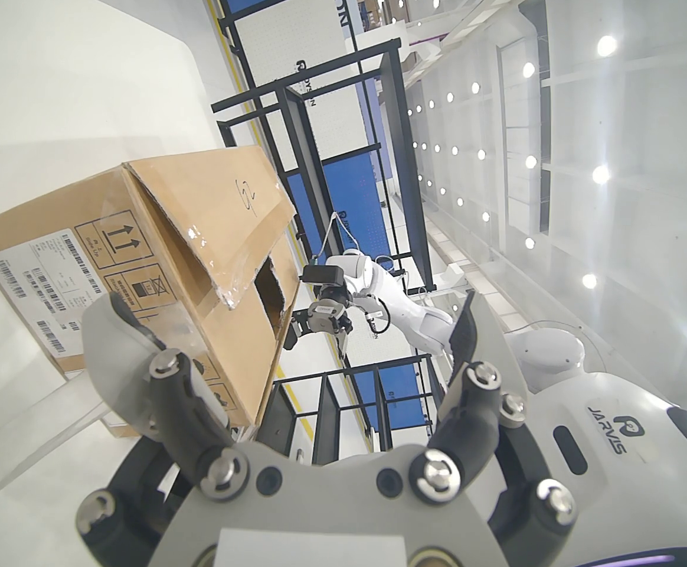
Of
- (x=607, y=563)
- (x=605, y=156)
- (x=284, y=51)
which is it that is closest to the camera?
(x=607, y=563)

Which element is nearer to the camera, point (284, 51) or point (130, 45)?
point (130, 45)

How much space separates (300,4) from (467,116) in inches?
164.82

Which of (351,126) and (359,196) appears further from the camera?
(359,196)

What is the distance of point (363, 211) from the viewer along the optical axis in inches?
124.01

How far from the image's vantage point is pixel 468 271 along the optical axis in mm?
6228

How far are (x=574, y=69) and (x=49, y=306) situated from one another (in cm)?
545.1

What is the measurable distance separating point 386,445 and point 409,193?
1262mm

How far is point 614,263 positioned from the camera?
399.6 cm

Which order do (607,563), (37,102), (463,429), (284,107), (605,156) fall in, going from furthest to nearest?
(605,156), (284,107), (607,563), (37,102), (463,429)

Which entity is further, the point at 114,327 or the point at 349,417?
the point at 349,417

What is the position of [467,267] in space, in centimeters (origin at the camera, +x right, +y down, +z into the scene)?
(270.7, -34.3, 626.5)

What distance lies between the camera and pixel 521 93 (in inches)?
169.17

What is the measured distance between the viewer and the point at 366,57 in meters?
0.77

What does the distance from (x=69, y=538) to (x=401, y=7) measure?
624.1 centimetres

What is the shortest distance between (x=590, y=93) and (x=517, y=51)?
133.1 cm

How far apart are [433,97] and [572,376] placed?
21.237 feet

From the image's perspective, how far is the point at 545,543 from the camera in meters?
0.06

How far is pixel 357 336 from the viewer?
12.631ft

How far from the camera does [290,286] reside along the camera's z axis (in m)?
0.45

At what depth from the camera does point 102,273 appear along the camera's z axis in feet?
0.61

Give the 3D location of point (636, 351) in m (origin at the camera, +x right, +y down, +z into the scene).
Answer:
(4.256, 0.978, 3.970)

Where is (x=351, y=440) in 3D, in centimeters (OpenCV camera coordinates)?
(10.3, 201.3, 360.7)
